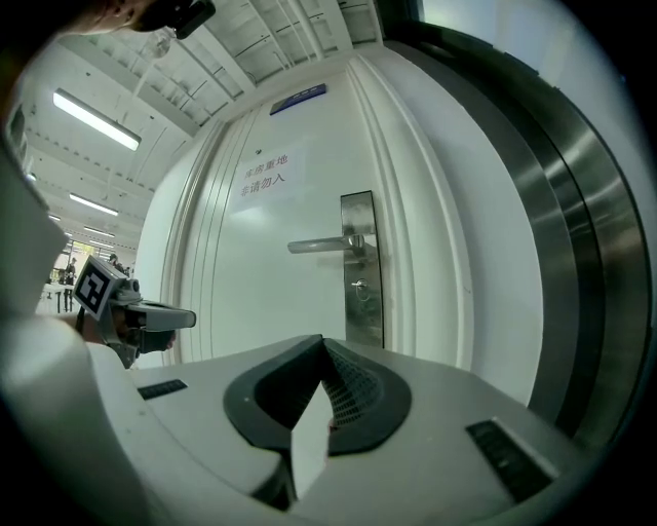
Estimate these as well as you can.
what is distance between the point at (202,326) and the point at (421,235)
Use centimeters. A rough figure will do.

68 centimeters

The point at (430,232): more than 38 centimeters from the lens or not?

no

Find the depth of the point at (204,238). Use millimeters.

511 millimeters

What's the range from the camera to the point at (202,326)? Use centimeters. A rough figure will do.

43 centimeters

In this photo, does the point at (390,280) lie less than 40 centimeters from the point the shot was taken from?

yes

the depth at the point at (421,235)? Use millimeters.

236 millimeters

